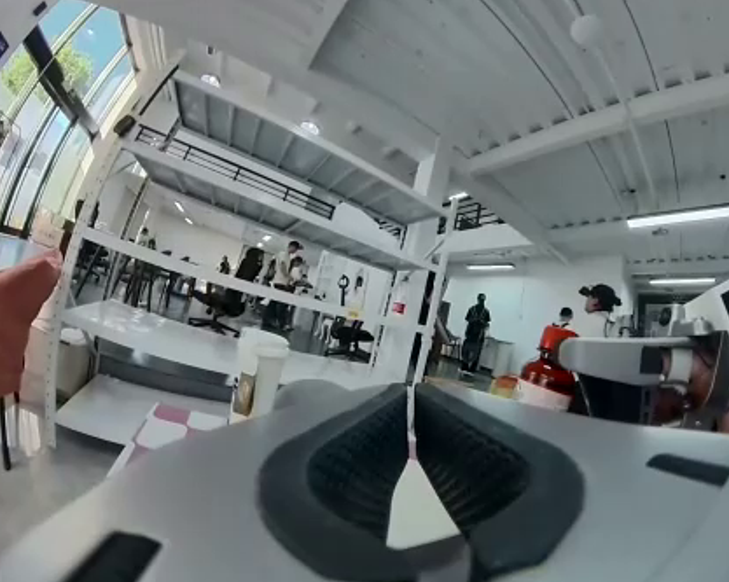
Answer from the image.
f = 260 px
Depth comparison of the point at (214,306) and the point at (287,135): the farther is the point at (214,306).
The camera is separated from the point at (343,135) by 6.69 m.
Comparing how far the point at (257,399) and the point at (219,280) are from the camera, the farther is the point at (219,280).
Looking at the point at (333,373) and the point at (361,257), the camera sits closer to the point at (333,373).
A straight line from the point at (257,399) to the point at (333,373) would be 1.36 m long.
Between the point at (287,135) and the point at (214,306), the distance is 2.18 m.
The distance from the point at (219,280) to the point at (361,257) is 1.13 m.
